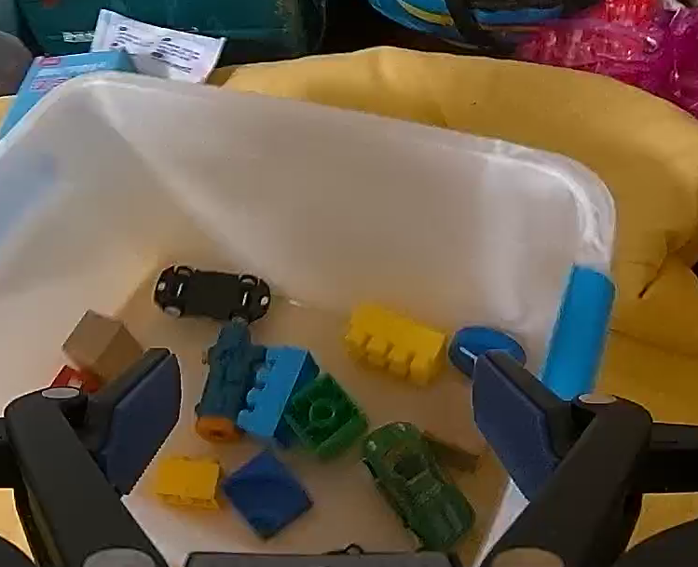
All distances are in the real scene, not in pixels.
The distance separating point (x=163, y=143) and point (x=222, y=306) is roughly 100 mm.
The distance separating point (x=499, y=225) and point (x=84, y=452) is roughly 231 mm.
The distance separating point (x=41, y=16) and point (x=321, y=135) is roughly 387 mm.
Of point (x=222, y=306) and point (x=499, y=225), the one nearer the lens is point (x=499, y=225).
